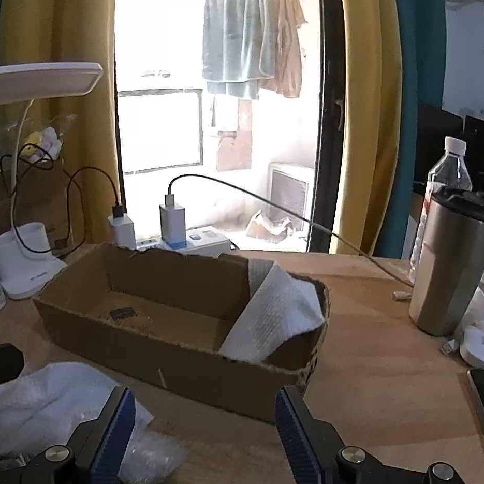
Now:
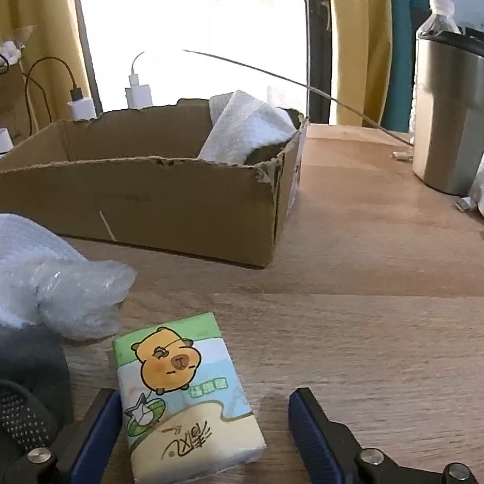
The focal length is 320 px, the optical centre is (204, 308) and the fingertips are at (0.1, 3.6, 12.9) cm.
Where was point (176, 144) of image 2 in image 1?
[214, 295]
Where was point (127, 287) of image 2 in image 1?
[180, 460]
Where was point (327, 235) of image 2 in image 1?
[334, 391]
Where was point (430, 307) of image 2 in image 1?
[408, 452]
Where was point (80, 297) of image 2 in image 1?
[145, 468]
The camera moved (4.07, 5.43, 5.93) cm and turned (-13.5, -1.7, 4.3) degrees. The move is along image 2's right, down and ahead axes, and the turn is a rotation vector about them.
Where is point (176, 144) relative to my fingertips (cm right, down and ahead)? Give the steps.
Same point in image 1: (214, 295)
Lens distortion: too large to triangulate
Depth ≈ 26.3 cm
Right of the camera ≈ -2.5 cm
Down from the camera ≈ -14.9 cm
From the fingertips = (right, down, depth) - fingertips = (-2.5, -14.9, 26.3) - (0.1, 3.6, 12.9) = (-2.6, -18.5, 13.4) cm
Between the fingers? no
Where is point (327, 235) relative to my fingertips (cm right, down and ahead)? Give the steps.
Same point in image 1: (334, 391)
Lens distortion: too large to triangulate
Depth ≈ 20.4 cm
Right of the camera ≈ 8.5 cm
Down from the camera ≈ -5.0 cm
From the fingertips = (right, down, depth) - fingertips = (8.5, -5.0, 20.4) - (0.1, 3.6, 12.9) = (8.4, -8.6, 7.5) cm
Between the fingers? no
